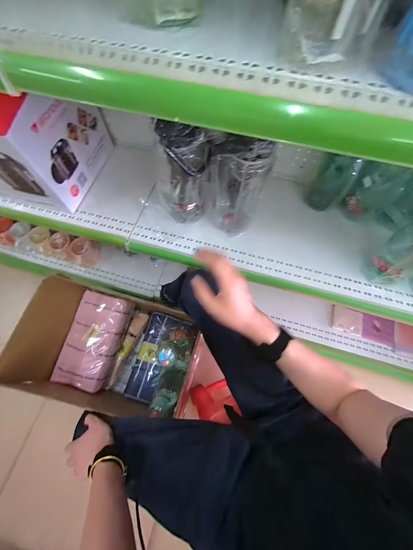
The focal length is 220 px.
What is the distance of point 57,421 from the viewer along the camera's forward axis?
3.267 ft

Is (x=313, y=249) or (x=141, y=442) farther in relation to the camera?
(x=313, y=249)

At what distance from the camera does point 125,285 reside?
3.227 feet

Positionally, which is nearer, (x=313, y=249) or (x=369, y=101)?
(x=369, y=101)

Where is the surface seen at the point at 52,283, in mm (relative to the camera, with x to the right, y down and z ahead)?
(-479, 27, 693)

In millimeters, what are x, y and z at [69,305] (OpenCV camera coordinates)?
(-496, 111, 805)

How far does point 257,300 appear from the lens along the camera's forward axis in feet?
3.048

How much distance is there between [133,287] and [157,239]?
1.433 feet

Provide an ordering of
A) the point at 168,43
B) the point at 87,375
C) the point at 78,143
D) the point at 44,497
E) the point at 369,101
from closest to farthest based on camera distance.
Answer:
the point at 369,101
the point at 168,43
the point at 78,143
the point at 87,375
the point at 44,497

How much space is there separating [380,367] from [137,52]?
1217mm

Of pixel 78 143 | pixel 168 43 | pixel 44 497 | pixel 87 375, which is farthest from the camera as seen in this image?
pixel 44 497

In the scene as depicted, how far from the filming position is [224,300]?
1.119 feet

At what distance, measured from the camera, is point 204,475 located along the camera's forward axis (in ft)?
1.436

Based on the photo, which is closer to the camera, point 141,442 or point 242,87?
point 242,87

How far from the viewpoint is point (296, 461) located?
1.281ft

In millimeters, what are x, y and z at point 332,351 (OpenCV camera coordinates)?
(525, 319, 929)

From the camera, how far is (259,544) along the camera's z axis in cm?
35.8

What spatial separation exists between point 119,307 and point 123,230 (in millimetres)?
352

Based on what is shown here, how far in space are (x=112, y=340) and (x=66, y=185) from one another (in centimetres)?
55.5

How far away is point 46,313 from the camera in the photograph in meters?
0.716

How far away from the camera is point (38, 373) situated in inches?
29.18

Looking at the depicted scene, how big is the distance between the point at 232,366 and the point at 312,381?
180 millimetres

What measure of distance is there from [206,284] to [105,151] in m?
0.629
